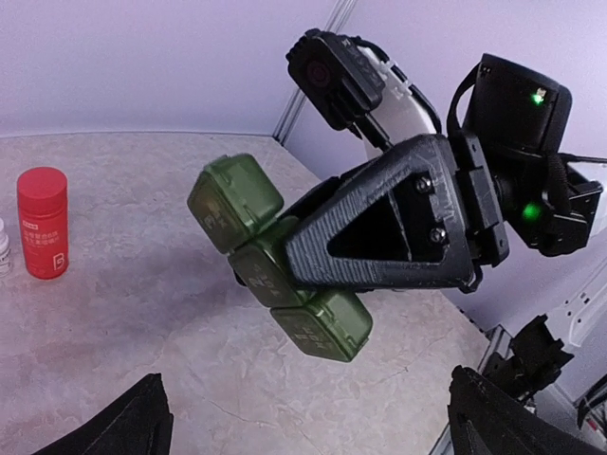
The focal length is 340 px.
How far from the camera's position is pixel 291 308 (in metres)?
0.121

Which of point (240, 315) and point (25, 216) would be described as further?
point (240, 315)

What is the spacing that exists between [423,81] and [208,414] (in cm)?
70.9

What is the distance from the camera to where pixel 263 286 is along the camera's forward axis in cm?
12.3

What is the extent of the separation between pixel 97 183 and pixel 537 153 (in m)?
0.518

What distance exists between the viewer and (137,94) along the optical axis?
561 mm

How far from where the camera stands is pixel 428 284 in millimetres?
124

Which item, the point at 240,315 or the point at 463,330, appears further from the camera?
the point at 463,330

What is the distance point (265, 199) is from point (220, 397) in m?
0.244

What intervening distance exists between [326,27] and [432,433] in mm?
865

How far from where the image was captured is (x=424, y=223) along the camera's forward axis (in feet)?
0.423

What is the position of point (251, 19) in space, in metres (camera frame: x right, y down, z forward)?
(-0.111, -0.440, 0.607)

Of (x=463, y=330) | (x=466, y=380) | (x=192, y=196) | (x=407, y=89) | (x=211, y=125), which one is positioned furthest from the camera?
(x=211, y=125)

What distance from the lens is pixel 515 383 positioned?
37.9 centimetres

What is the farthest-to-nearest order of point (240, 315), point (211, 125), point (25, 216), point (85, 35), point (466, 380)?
point (211, 125) → point (85, 35) → point (240, 315) → point (25, 216) → point (466, 380)

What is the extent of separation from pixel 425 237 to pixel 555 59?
24.68 inches

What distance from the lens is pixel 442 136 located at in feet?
0.439

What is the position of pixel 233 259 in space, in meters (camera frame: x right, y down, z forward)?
(-0.027, 0.012, 0.124)

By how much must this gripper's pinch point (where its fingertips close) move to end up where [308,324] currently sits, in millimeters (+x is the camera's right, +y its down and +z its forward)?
(0, -15, 25)

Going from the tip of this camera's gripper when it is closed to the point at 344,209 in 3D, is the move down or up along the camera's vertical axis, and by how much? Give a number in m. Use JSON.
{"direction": "up", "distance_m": 0.057}

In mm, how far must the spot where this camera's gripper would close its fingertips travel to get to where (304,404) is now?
254

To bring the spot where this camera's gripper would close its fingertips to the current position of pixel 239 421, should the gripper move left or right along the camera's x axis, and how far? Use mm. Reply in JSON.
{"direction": "left", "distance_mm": 61}

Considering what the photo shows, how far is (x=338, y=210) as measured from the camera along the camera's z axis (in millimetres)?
113

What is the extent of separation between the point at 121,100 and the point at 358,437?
26.15 inches

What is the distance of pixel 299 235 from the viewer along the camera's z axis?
0.108m

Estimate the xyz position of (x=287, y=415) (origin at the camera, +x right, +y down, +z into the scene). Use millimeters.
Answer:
(-16, 184, 293)

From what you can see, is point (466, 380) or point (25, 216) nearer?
point (466, 380)
